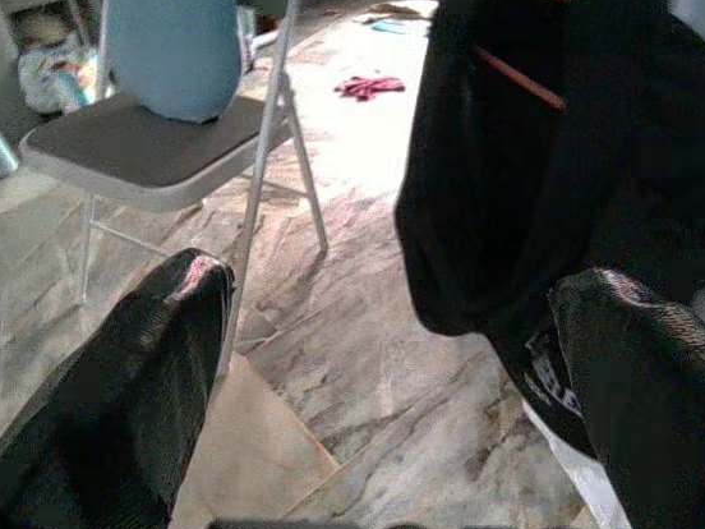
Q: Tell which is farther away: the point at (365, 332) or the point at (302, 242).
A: the point at (302, 242)
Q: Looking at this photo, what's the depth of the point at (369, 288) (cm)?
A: 109.3 cm
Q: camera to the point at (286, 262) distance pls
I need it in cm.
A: 115.3 cm
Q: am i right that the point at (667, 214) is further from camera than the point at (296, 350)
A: no
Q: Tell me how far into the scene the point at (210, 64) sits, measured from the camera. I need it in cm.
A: 82.6 cm
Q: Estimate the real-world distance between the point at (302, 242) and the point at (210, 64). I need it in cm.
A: 47.2 cm
